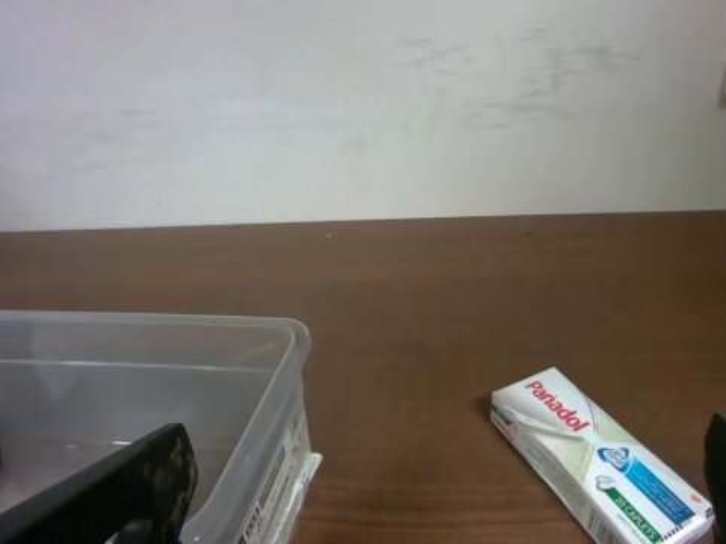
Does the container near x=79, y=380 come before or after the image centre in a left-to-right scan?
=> Before.
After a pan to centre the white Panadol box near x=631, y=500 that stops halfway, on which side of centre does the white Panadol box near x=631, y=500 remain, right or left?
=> Right.
